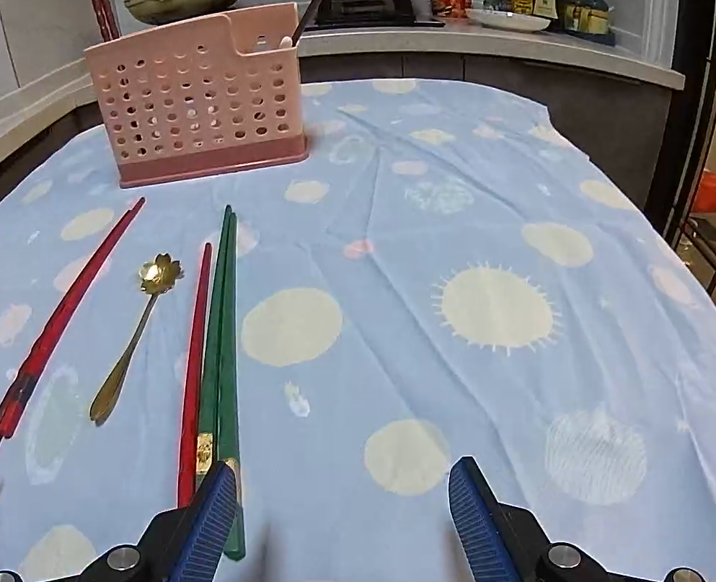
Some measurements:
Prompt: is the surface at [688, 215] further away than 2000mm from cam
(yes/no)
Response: No.

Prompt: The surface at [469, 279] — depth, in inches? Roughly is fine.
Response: 10in.

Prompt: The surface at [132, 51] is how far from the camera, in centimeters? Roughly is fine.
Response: 30cm.

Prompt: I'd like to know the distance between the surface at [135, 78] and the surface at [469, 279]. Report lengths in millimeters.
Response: 314mm.

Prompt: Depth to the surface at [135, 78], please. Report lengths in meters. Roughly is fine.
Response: 0.32m.

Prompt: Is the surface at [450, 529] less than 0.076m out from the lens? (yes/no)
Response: No.

